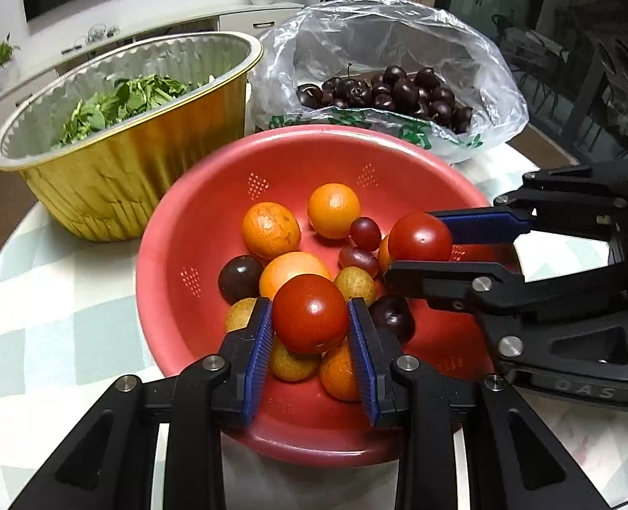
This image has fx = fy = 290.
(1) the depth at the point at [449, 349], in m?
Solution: 0.135m
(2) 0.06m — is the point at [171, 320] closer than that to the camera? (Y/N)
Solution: N
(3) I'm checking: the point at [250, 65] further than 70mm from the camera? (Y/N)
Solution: Y
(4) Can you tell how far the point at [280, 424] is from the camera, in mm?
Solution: 88mm
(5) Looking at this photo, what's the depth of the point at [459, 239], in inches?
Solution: 5.3in
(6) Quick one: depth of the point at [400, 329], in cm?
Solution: 14.5cm
